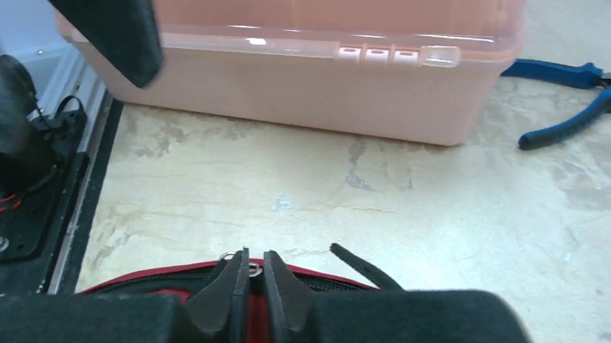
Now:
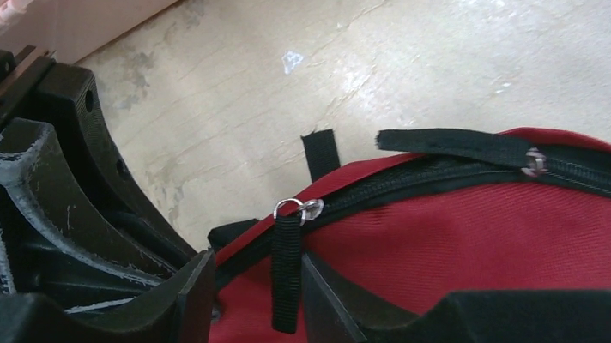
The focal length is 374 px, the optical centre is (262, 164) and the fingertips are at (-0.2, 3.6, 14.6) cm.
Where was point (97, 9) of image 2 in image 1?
[179, 82]
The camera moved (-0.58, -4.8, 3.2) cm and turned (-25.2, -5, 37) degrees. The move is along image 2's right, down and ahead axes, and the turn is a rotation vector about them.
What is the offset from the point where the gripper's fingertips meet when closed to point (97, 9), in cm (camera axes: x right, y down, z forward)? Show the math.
Match in image 1: (179, 82)
Lens distortion: small
Corrected for the turn = (179, 82) rotated by (25.2, 5, -37) degrees = (105, -31)
Parallax in y = -31 - 9 = -40 px
Pixels from centre = -31 - 164 = -195 px
Depth = (focal length * move down - pixels from centre * move ahead) / parallax = (374 * (-4.8) - (-195) * 3.2) / (-40) = (-1795.2 - (-624)) / (-40) = -1171.2 / (-40) = 29.3 cm
Right of the camera ~ -13.1 cm
Down from the camera ~ -12.2 cm
From the fingertips = (right, down, depth) - fingertips = (-13.1, -12.2, 29.3) - (-0.2, 3.6, 14.6) = (-12.9, -15.8, 14.7) cm
Is that point where the fingertips would close? no
